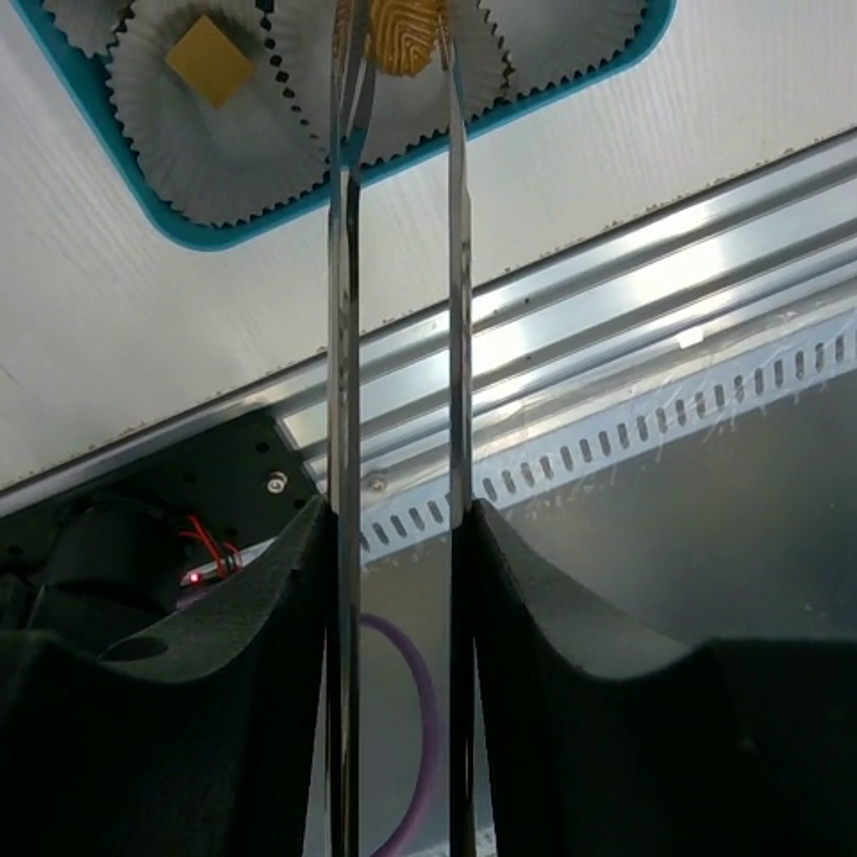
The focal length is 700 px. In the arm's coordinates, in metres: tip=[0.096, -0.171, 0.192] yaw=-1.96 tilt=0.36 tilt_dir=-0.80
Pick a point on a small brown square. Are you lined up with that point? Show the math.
Small brown square: pixel (204, 58)
Going straight down, the gripper lands at: (338, 256)
Offset right in the picture ≈ -0.044 m
Offset up in the picture ≈ 0.078 m
Picture right, in the arm's axes = (cos(yaw), sin(yaw)) = (cos(-1.96), sin(-1.96)) = (-0.379, -0.925)
Picture up, in the arm's axes = (-sin(yaw), cos(yaw)) = (0.925, -0.379)
Move = offset right · picture right + offset up · picture up = -0.044 · (-0.379, -0.925) + 0.078 · (0.925, -0.379) = (0.089, 0.011) m
Goal = tip + move = (0.096, -0.171) + (0.089, 0.011) = (0.185, -0.160) m
Length of the move = √(0.089² + 0.011²) = 0.090 m
Lined up (within 0.02 m)? 0.090 ≥ 0.02, so no
